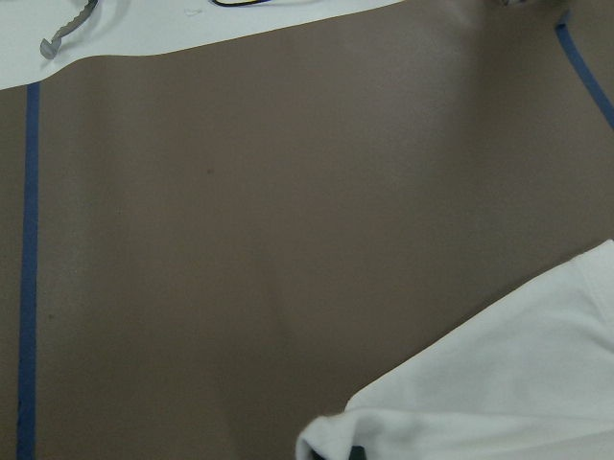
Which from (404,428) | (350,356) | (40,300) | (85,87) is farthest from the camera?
(85,87)

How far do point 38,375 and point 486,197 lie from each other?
28.8cm

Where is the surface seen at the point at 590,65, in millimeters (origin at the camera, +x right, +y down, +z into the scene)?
(207, -123, 325)

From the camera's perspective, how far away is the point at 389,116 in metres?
0.315

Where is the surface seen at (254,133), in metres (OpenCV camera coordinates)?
(-0.037, -0.070, 0.315)

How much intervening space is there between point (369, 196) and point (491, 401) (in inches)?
5.39

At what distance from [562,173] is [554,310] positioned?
94mm

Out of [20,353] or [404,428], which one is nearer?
[404,428]

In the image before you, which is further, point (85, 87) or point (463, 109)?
point (85, 87)

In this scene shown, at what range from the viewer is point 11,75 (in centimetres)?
49.0

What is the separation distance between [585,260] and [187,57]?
31.1cm

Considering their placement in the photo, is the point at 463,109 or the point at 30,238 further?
the point at 463,109

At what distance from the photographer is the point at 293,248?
0.277m

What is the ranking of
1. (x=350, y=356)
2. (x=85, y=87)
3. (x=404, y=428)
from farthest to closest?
(x=85, y=87) → (x=350, y=356) → (x=404, y=428)

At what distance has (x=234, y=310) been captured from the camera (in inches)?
10.35

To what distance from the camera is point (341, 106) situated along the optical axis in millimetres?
321

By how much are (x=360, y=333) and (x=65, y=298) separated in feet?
0.586

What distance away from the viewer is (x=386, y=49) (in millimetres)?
341

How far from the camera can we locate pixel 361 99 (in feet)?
1.058

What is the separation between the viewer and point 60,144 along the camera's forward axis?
319mm

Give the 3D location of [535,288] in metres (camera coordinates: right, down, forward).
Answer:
(0.132, 0.033, 0.258)

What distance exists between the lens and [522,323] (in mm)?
250

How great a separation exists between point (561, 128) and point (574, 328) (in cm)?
13.8
